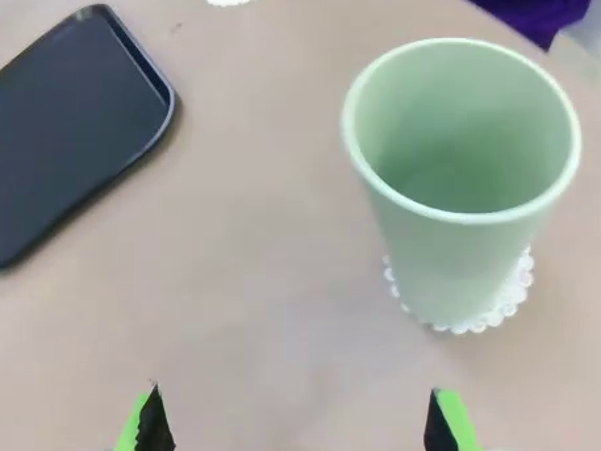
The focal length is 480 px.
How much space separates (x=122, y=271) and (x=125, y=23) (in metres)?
0.343

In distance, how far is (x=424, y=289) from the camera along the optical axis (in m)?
0.230

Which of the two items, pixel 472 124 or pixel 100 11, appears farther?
pixel 100 11

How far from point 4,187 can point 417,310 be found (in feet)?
1.396

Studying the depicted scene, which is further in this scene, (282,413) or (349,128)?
(282,413)

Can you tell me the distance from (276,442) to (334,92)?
27.6 cm

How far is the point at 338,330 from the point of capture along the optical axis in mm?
299

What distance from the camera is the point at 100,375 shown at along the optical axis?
12.72 inches

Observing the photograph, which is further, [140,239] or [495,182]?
[140,239]

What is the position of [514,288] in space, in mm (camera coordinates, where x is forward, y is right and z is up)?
(282, 137, -38)

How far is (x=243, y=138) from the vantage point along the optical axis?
0.391m

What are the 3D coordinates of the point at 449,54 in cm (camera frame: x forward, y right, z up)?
(18.5, 6.2, 7.2)

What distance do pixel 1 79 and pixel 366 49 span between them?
1.580ft

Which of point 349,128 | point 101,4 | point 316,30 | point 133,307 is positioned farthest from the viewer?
point 101,4

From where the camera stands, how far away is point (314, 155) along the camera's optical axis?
0.366 m

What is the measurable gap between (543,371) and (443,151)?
147 mm

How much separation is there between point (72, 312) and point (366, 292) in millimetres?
235

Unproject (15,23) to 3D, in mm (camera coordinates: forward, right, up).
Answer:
(640, -464, 345)

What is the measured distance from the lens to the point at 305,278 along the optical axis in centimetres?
32.1

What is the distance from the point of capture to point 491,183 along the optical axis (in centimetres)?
24.0

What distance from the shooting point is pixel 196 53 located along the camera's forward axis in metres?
0.463

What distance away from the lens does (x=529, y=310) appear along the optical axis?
0.276m

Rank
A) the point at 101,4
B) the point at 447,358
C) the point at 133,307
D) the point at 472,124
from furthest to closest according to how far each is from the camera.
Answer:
the point at 101,4
the point at 133,307
the point at 447,358
the point at 472,124
